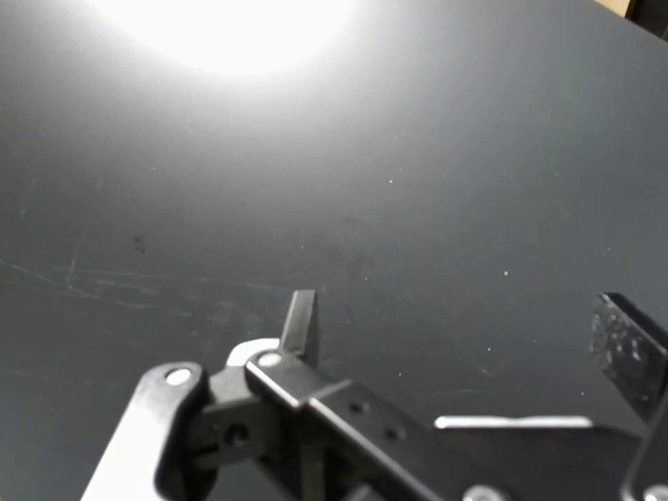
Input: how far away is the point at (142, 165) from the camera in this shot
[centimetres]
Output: 52.2 centimetres from the camera.
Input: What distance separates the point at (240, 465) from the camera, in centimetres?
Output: About 43.8 centimetres.
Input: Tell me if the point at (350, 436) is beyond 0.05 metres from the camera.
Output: Yes.
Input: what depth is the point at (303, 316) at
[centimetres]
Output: It's roughly 13.9 centimetres from the lens.
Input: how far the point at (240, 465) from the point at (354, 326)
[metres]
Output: Just about 0.155 metres.
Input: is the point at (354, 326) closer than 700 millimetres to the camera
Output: Yes.
